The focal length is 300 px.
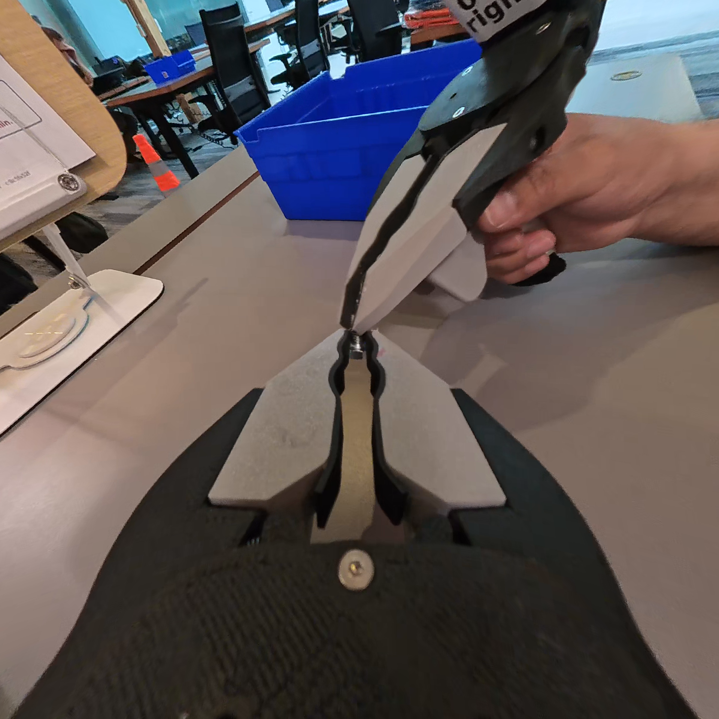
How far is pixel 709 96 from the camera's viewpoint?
1.858m

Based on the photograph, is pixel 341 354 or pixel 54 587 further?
pixel 54 587

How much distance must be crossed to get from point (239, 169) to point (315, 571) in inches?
27.31

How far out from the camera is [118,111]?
3.422 metres

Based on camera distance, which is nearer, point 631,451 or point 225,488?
point 225,488

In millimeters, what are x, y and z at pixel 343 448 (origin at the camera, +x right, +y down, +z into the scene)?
(-10, 55, 188)

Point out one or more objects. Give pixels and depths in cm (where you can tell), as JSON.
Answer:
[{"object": "blue bin", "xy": [334, 163], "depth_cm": 30.1}, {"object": "grey table", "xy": [194, 350], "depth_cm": 27.6}, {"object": "small silver bolt", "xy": [356, 347]}]

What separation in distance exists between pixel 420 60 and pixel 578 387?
43.0cm

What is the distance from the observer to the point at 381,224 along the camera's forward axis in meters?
0.151

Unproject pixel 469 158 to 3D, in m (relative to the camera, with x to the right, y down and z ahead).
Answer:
(0.045, -0.083, 0.125)

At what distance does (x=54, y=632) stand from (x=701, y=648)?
0.293 metres

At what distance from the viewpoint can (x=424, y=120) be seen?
0.167m

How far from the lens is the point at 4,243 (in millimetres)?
227

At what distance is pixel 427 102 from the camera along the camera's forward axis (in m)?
0.393

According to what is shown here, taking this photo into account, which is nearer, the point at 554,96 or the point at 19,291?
the point at 554,96

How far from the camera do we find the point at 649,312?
0.198m

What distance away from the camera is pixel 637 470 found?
0.482 ft

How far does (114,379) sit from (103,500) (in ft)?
0.392
